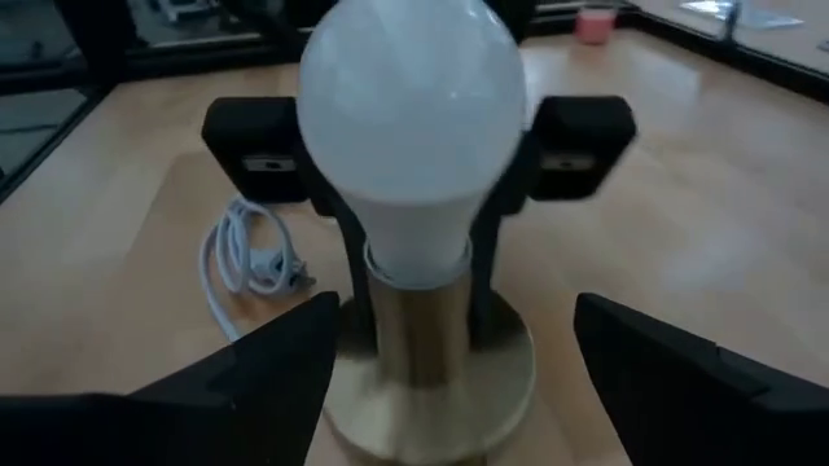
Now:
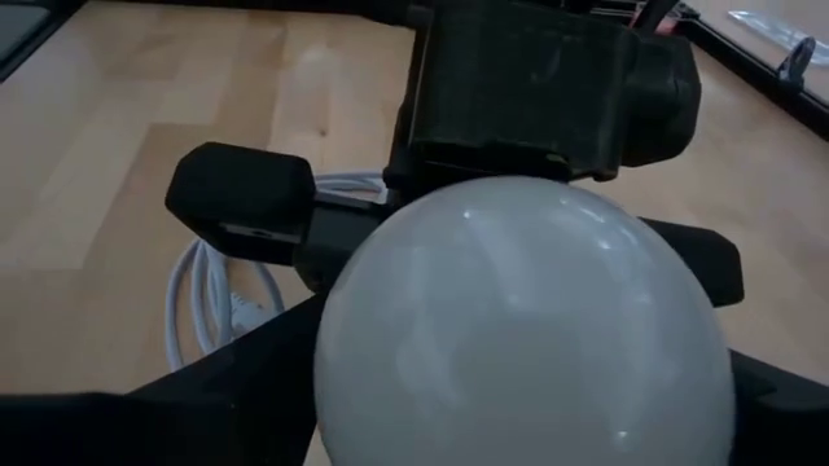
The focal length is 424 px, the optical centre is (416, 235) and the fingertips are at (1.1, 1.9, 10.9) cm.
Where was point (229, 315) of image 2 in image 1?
[249, 261]
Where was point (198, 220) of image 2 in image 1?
[225, 153]
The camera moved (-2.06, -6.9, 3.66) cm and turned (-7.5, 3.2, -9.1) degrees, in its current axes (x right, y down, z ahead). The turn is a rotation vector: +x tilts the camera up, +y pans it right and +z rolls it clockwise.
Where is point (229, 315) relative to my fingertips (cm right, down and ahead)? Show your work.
Match in image 1: (249, 261)
Lens distortion: small
Corrected for the turn = (249, 261) rotated by (7.5, -3.2, 9.1) degrees = (223, 176)
Disparity in y = 176 - 315 = -139 px
Pixels from centre = 176 - 235 = -59 px
Depth = (focal length * move down - pixels from centre * move ahead) / disparity = (424 * (-6.9) - (-59) * 3.66) / (-139) = (-2925.6 - (-215.94)) / (-139) = -2709.66 / (-139) = 19.5 cm
Right of the camera = (x - centre x) * depth / focal length = (229 - 416) * 19.5 / 424 = -8.6 cm
Down from the camera = (y - centre y) * depth / focal length = (315 - 235) * 19.5 / 424 = 3.7 cm
From the fingertips = (right, down, depth) - fingertips = (-8.6, 3.7, 19.5) - (1.1, 1.9, 10.9) = (-9.7, 1.8, 8.6) cm
Between the fingers? no
